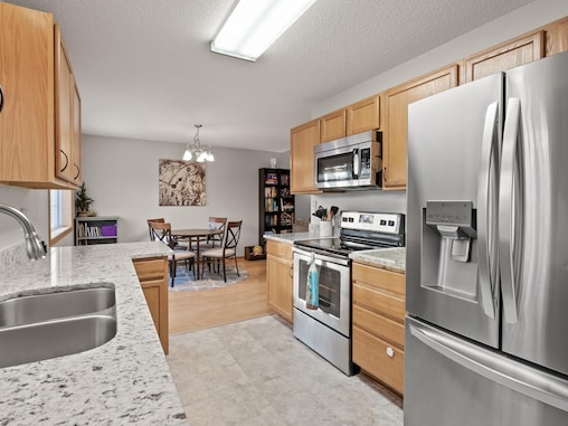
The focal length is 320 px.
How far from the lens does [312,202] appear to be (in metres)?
3.66

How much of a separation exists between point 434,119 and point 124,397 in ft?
4.81

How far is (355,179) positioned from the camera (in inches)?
101

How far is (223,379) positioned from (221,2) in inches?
94.6

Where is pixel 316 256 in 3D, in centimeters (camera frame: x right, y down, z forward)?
(26, 34, 254)

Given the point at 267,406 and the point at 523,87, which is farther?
the point at 267,406

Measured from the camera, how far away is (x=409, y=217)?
153 centimetres

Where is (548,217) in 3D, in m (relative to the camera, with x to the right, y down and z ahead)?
(0.84, 0.01, 1.03)

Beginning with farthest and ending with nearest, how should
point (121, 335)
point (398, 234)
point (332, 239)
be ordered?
point (332, 239)
point (398, 234)
point (121, 335)

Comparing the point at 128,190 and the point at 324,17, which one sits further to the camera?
the point at 128,190

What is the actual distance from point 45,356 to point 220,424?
1060 millimetres

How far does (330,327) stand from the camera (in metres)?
2.41

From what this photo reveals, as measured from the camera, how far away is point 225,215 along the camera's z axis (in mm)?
6742

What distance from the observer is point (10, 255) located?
1.80 metres

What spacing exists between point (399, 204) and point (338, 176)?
56cm

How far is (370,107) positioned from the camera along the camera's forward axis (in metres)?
2.56

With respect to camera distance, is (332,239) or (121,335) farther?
(332,239)

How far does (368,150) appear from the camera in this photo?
8.10ft

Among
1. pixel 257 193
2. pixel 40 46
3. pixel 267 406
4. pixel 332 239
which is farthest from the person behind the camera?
pixel 257 193

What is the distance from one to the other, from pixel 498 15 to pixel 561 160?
5.19ft

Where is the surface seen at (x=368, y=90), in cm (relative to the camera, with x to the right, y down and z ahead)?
(81, -118, 306)

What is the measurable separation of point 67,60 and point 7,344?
1.52 meters

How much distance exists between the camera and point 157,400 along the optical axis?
59cm
